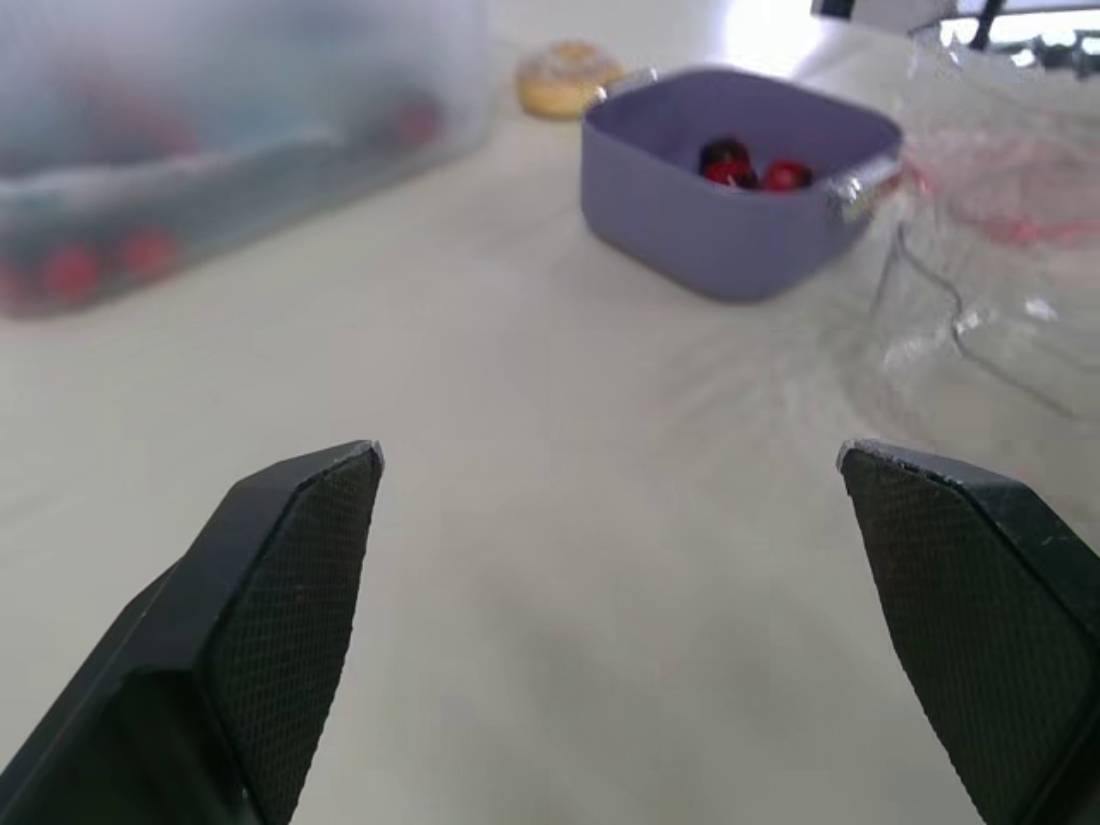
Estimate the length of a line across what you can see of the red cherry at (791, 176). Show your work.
Real size ≈ 2.6 cm
Edges: (765, 176), (812, 176)
Size in the image = 812 - 765 = 47 px
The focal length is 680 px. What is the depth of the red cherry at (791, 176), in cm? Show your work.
Distance from the camera = focal length · real size / size in the image = 680 · 2.6 / 47 = 37.6 cm
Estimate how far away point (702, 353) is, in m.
0.31
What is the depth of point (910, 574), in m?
0.08
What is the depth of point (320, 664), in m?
0.07
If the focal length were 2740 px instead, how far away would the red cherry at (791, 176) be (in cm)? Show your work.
Distance from the camera = focal length · real size / size in the image = 2740 · 2.6 / 47 = 151.6 cm
